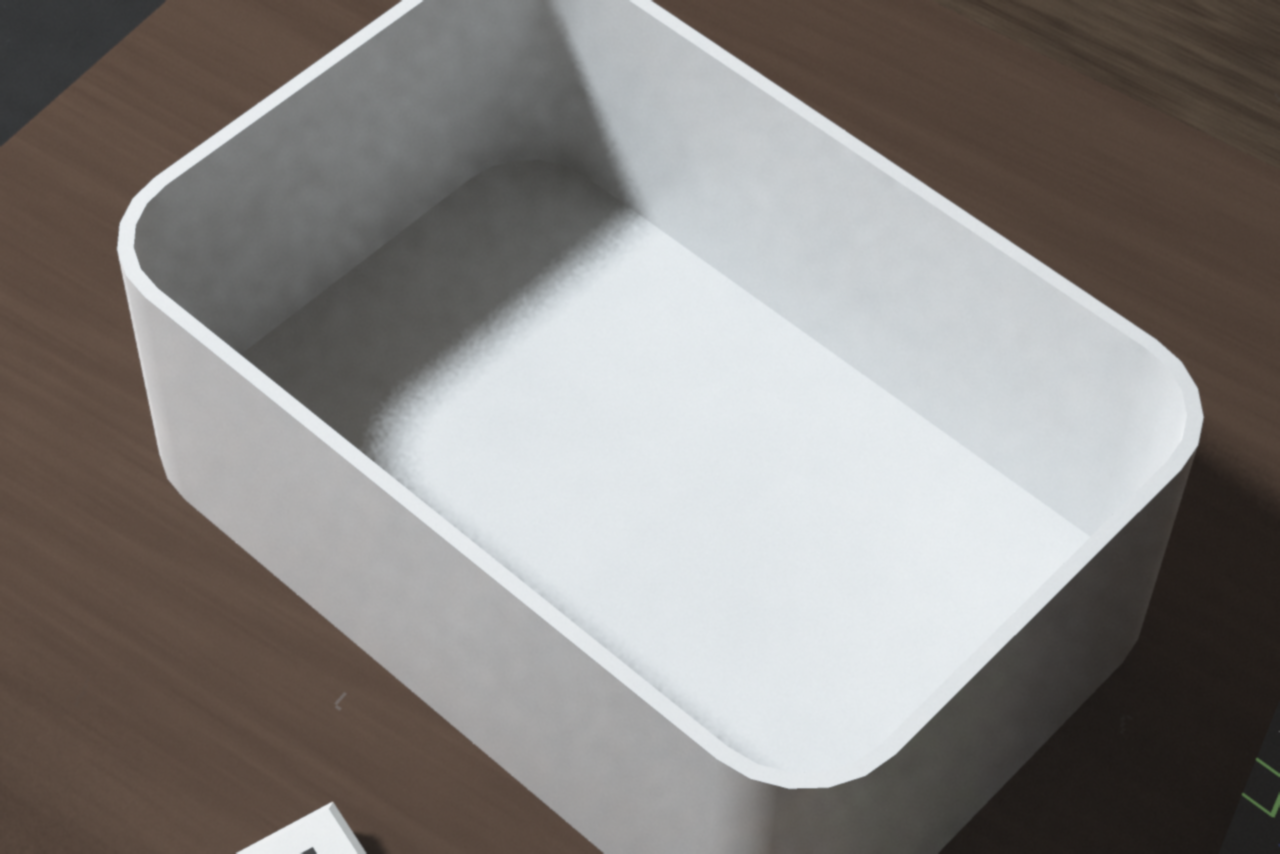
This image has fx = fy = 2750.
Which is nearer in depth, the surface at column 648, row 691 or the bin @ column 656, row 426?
surface at column 648, row 691
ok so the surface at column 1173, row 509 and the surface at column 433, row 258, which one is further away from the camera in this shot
surface at column 433, row 258
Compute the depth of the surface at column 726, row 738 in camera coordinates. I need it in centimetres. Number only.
59.6
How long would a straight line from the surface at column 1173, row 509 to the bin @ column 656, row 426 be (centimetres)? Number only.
13.2
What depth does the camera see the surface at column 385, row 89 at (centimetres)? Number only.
63.8
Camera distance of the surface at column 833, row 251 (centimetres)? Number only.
63.3
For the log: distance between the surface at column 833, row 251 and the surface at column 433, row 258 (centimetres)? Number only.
10.4
